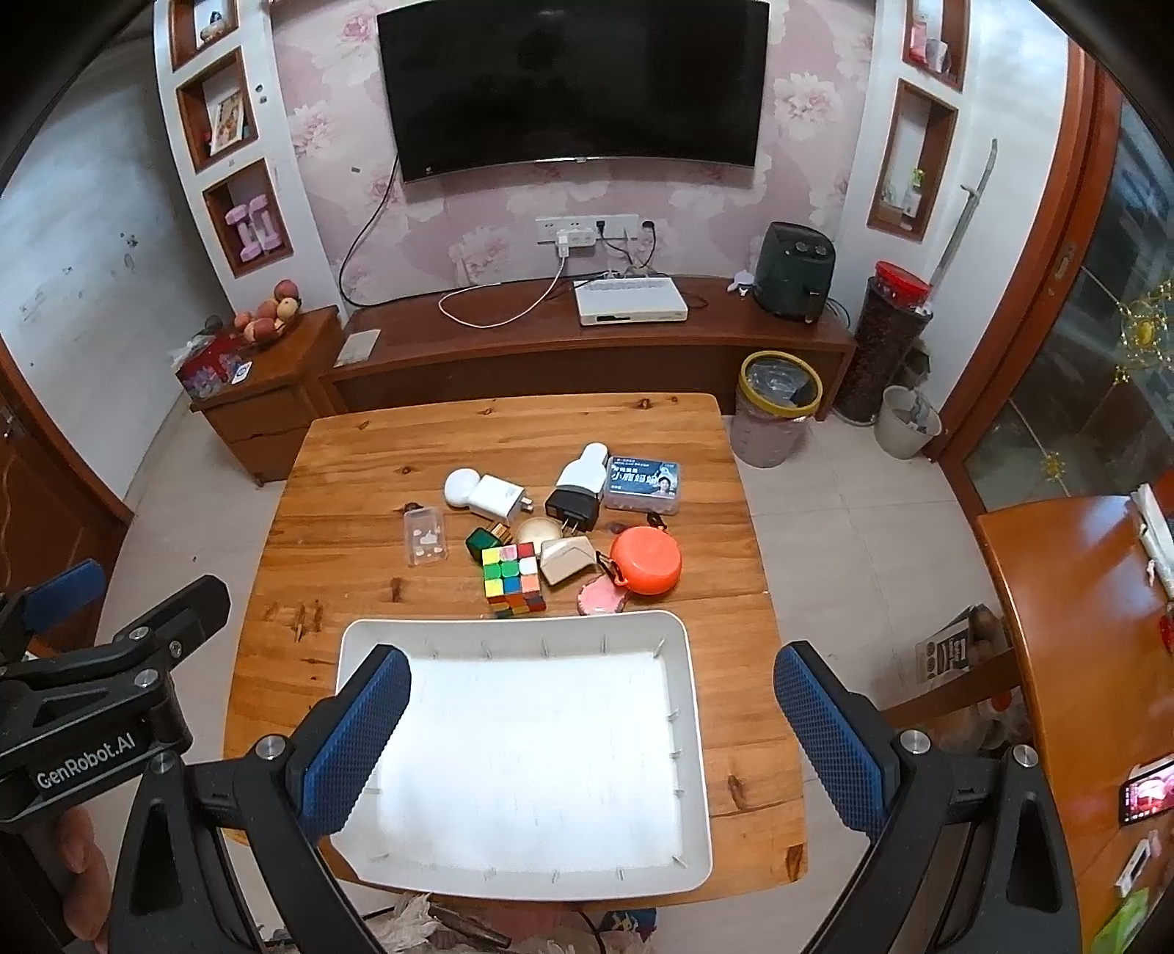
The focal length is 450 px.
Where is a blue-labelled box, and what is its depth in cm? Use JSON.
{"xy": [643, 483], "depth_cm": 51.8}
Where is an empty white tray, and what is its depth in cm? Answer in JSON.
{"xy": [514, 632], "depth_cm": 39.2}
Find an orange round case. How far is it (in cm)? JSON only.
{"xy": [646, 560], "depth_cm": 45.2}
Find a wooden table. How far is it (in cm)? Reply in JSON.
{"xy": [345, 470], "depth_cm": 57.6}
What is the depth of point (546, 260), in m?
1.349
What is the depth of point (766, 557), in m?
1.223
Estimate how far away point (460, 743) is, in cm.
38.7
